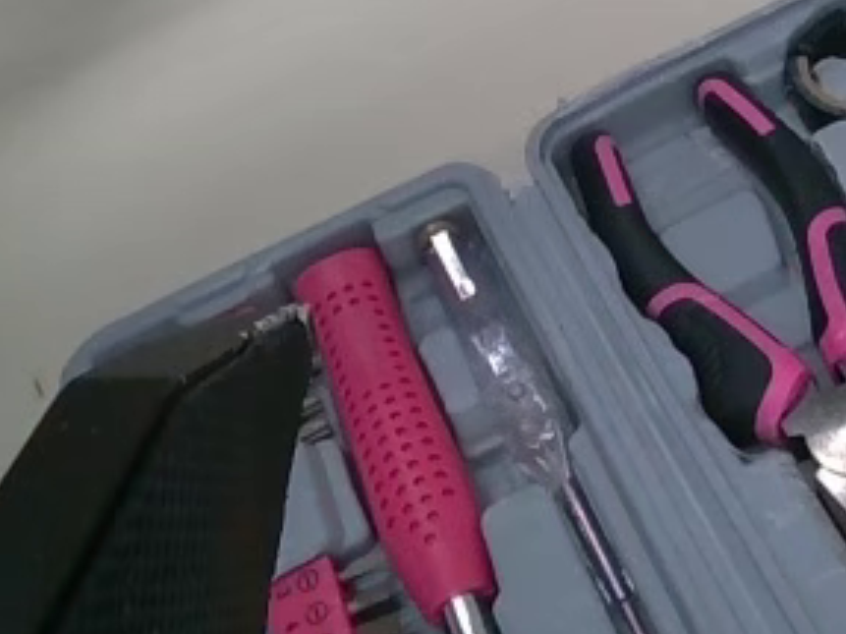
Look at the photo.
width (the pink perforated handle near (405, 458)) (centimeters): 2.1
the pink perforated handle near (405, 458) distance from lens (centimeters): 24.6
